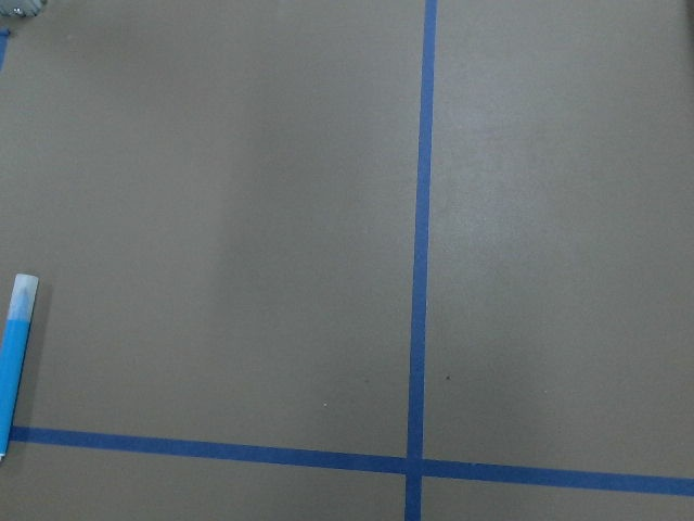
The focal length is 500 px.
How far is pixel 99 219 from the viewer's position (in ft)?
1.33

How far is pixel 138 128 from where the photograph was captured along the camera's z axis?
431 mm

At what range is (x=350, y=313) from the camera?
36.1 centimetres

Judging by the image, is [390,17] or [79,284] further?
[390,17]

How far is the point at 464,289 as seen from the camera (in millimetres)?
360

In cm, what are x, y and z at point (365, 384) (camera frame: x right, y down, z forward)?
(1.3, 8.7, 34.3)

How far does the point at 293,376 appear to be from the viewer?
0.35 m

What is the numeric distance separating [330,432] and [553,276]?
7.53 inches

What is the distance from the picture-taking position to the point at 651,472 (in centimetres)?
31.1

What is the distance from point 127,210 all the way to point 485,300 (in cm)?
28.9

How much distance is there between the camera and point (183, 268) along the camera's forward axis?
38.3 centimetres

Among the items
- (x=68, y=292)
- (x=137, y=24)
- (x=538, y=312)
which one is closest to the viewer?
(x=538, y=312)

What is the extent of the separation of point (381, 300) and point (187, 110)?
23.8 cm

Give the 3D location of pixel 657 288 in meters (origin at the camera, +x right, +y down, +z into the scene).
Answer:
(0.217, 0.021, 0.349)

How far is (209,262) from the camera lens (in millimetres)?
384

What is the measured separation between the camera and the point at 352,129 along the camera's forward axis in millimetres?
412

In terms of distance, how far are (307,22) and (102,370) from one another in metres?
0.34

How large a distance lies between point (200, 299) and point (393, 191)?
0.17 m

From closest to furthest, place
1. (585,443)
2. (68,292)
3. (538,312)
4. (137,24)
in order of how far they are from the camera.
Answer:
(585,443) < (538,312) < (68,292) < (137,24)

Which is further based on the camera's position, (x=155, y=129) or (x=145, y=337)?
(x=155, y=129)

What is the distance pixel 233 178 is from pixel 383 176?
121 mm

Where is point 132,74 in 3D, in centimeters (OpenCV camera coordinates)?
(-19.4, -16.6, 45.1)
